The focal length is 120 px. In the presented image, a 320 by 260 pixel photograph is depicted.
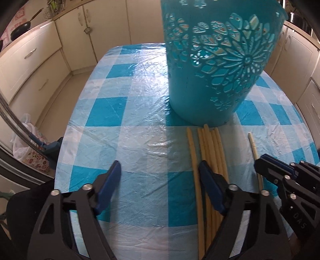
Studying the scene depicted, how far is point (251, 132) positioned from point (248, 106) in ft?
0.187

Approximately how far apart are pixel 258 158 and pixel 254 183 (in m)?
0.035

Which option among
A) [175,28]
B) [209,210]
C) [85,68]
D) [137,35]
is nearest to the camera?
[175,28]

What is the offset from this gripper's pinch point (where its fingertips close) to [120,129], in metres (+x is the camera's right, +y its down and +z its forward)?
(-0.049, -0.035, 0.017)

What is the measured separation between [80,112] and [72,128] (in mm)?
30

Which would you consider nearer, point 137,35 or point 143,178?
point 143,178

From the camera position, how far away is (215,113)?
0.124 metres

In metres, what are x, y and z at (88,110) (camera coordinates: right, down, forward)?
(-0.110, -0.030, 0.166)

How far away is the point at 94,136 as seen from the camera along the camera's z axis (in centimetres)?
14.2

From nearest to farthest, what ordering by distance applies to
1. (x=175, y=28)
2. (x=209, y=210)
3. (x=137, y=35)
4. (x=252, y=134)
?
(x=175, y=28) < (x=209, y=210) < (x=252, y=134) < (x=137, y=35)

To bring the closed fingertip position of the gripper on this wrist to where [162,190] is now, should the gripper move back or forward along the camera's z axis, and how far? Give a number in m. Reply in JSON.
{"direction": "back", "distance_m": 0.022}

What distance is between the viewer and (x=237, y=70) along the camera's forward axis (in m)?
0.072

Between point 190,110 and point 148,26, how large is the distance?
3.184ft

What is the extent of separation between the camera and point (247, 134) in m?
0.140

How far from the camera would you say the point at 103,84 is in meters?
0.199

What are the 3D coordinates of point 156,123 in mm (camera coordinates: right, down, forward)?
(-4, -8, 153)

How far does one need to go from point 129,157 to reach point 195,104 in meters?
0.090

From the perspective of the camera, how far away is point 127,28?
0.704 meters

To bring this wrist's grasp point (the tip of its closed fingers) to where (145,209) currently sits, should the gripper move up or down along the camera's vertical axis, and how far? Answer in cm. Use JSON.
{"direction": "down", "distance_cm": 3.9}

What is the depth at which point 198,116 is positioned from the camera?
0.136 meters

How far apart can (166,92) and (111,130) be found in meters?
0.099

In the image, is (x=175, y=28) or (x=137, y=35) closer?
(x=175, y=28)

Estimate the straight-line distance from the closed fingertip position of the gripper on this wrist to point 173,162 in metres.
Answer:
0.016

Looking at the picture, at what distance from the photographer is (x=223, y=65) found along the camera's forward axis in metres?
0.072

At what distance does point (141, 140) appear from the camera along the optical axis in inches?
5.49

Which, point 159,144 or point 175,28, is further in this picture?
point 159,144

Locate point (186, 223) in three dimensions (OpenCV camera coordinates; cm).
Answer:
(2.6, 8.7, 8.8)
